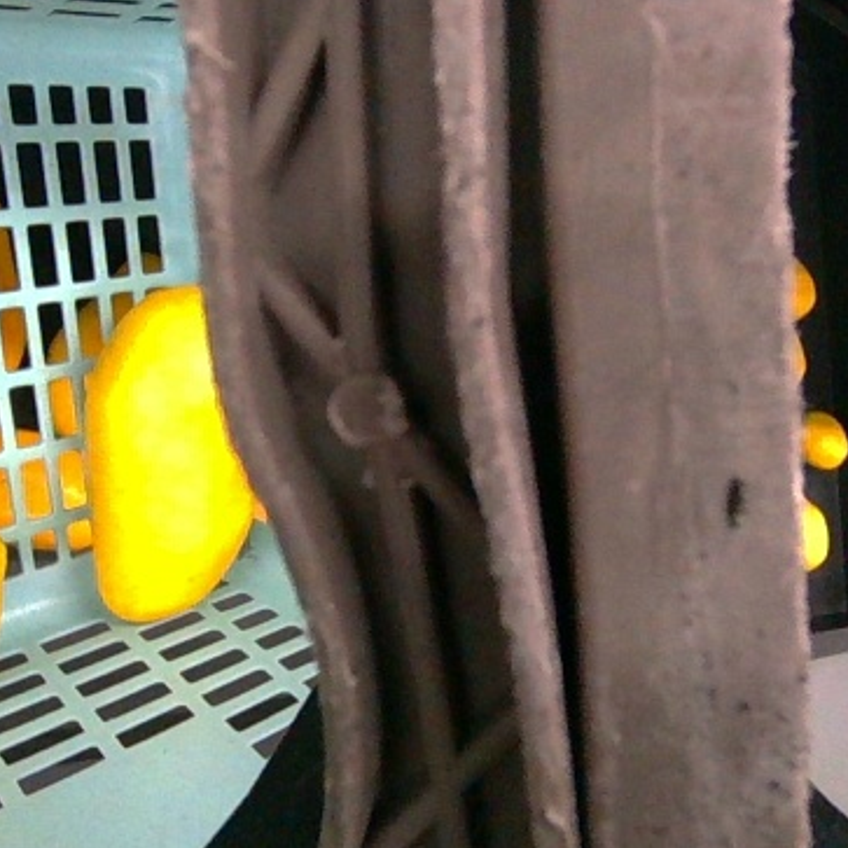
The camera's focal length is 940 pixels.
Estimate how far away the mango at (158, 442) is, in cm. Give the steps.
Actual size ≈ 10.4 cm
Opposite edges: (132, 310), (191, 605)
Apparent size = sqrt((191 - 132)^2 + (605 - 310)^2) = 301 px
Distance from the camera = focal length * actual size / apparent size = 940 * 10.4 / 301 = 32.5 cm
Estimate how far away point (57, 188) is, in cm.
32.1
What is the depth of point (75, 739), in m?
0.28
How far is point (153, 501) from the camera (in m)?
0.31
